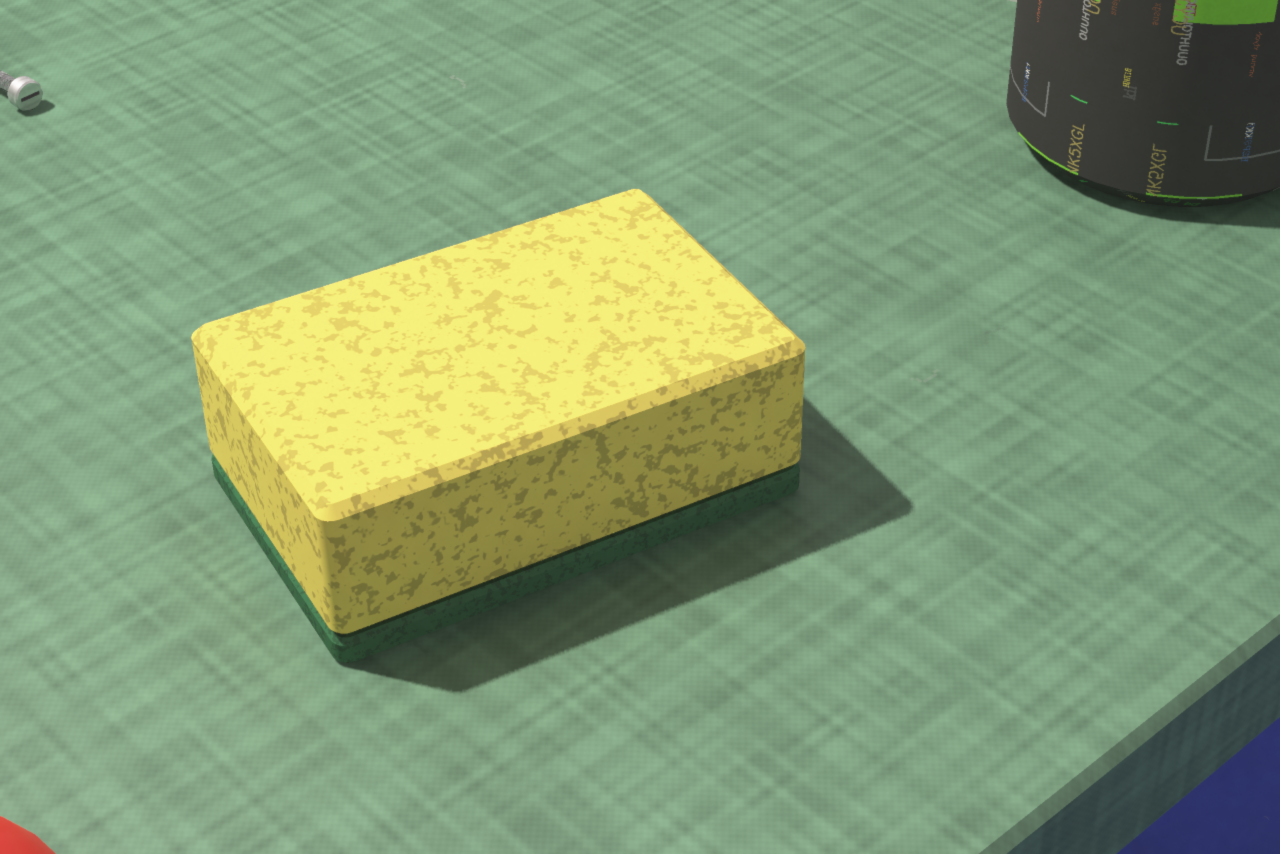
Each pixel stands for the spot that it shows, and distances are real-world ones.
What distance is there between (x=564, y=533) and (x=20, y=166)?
0.630 ft

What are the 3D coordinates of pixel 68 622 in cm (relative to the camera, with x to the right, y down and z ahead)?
(-10.1, 3.5, 40.1)

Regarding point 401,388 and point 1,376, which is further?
point 1,376

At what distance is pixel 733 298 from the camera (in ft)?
1.364

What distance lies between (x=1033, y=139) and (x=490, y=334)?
161 mm

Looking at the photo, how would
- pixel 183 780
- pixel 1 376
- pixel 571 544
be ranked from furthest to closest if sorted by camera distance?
pixel 1 376 → pixel 571 544 → pixel 183 780

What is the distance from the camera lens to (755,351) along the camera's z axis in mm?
403

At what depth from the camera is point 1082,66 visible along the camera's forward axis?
1.595 ft

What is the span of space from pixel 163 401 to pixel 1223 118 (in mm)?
228

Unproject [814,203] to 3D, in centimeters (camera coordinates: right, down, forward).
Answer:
(3.9, -5.0, 50.5)

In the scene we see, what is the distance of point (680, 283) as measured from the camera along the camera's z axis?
0.420 m

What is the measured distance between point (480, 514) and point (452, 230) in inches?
4.94

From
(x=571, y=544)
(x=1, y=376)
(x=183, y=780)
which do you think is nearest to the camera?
(x=183, y=780)

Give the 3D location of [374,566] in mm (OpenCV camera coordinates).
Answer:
(-45, 23, 381)

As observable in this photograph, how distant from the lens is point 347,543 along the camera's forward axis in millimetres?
375

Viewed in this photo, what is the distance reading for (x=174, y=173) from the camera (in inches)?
20.34

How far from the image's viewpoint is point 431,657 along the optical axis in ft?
1.292

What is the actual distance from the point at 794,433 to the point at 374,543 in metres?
0.084

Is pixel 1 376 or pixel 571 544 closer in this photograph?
pixel 571 544

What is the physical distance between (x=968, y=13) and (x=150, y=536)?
262 millimetres

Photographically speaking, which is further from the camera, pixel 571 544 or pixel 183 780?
pixel 571 544

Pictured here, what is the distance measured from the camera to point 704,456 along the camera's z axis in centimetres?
40.8

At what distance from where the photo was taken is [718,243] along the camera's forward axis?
49.3 cm
